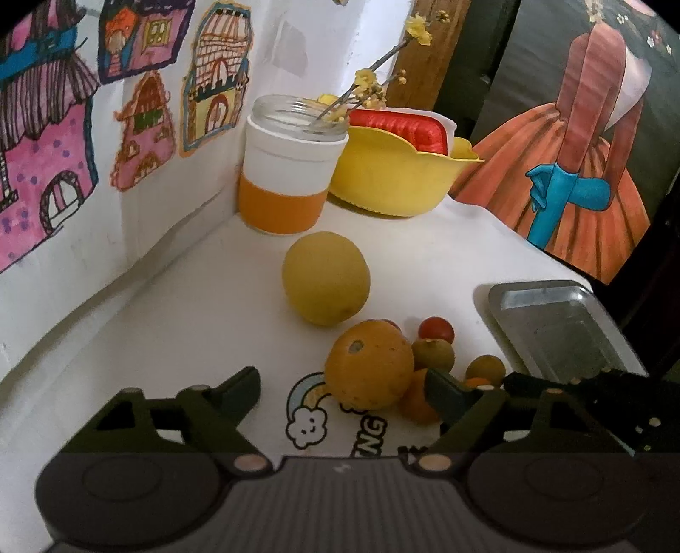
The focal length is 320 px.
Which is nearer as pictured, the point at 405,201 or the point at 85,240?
the point at 85,240

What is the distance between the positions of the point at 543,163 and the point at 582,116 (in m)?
0.164

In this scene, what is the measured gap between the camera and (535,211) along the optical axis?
25.10 inches

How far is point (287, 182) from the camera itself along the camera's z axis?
0.737 feet

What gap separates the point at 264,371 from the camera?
166 millimetres

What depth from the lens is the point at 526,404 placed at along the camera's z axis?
80 millimetres

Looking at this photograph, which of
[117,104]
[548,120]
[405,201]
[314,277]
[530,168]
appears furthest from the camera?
[530,168]

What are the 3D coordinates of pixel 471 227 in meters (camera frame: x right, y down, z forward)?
(0.174, -0.092, 0.394)

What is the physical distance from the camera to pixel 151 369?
0.467ft

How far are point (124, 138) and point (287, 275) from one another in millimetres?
118

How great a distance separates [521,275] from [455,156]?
6.53 inches

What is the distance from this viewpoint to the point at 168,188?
158mm

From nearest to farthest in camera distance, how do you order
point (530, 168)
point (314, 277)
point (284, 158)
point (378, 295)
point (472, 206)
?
point (314, 277) < point (284, 158) < point (378, 295) < point (472, 206) < point (530, 168)

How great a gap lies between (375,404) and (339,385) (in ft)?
0.069

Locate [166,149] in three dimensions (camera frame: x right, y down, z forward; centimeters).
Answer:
(-9.6, -8.0, 14.0)

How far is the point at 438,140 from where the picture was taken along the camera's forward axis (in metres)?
0.276

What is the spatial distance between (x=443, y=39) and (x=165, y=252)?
45.0cm

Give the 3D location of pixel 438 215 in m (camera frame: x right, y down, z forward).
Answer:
(0.126, -0.105, 0.392)

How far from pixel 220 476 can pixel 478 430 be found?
0.062 m

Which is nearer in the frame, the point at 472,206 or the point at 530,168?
the point at 472,206

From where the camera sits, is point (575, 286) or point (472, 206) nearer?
point (575, 286)

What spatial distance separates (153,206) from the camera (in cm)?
15.0

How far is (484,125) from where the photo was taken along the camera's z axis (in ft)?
1.824
